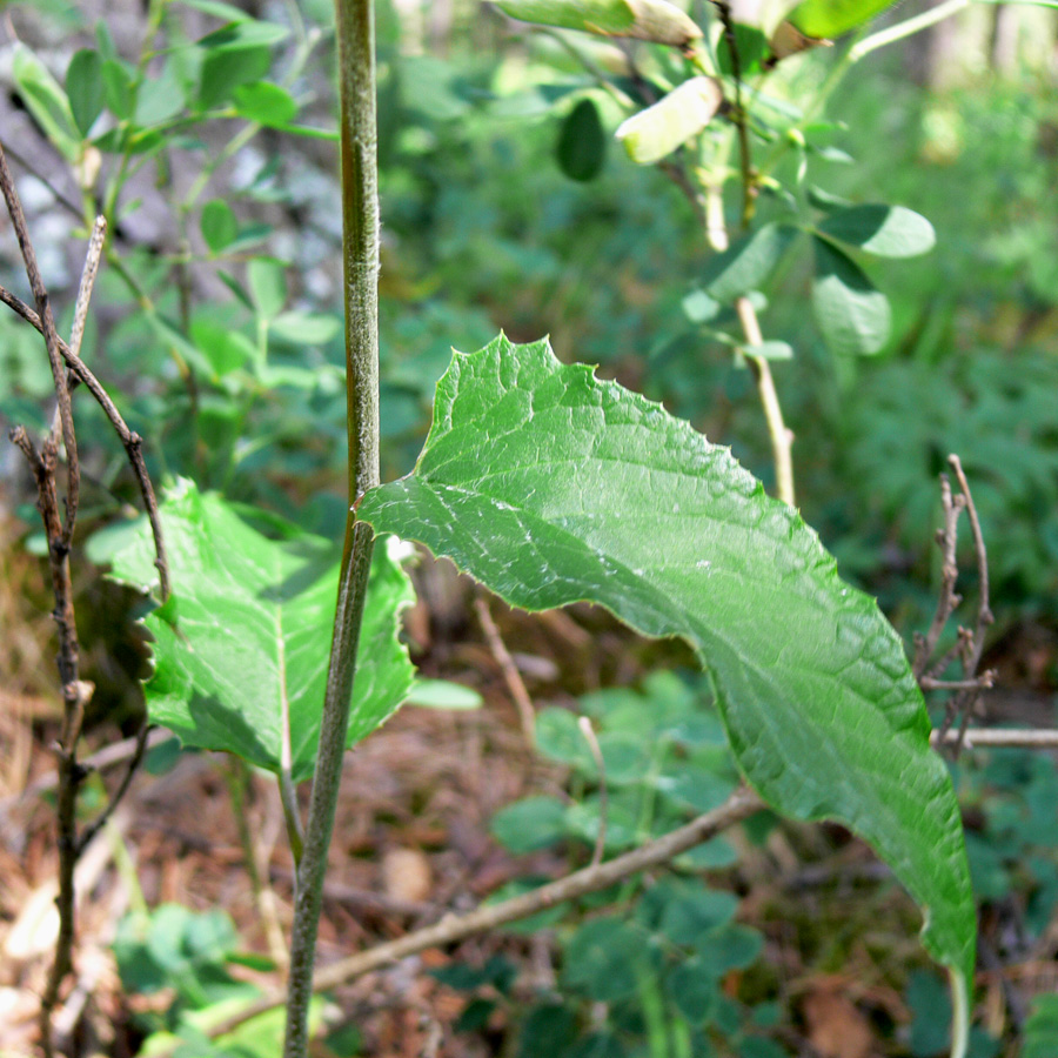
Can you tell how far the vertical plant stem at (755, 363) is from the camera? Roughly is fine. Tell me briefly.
Estimated at 28 centimeters.
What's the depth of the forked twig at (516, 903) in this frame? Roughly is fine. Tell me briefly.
28 centimeters, roughly.
